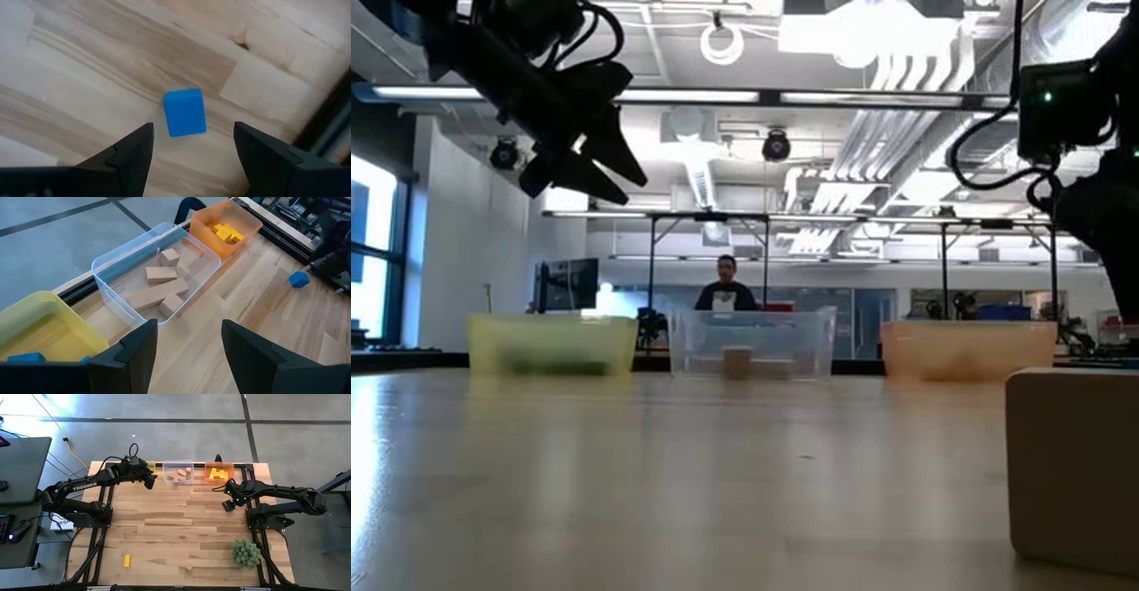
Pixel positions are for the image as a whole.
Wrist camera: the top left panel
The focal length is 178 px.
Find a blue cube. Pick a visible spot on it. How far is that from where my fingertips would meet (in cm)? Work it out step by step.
Where the fingertips would meet: pixel (195, 129), depth ≈ 10.9 cm
Blue cube: pixel (184, 112), depth ≈ 13.5 cm
Forward = object depth - fingertip depth = 13.5 - 10.9 = 2.6 cm
Right of the fingertips ≈ -0.6 cm
Down from the fingertips ≈ -0.9 cm
Straight-line distance = √(forward² + right² + down²) = √(2.6² + (-0.6)² + (-0.9)²) = 2.8 cm
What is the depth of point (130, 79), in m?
0.16
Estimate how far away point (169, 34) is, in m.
0.15
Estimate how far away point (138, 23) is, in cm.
15.0
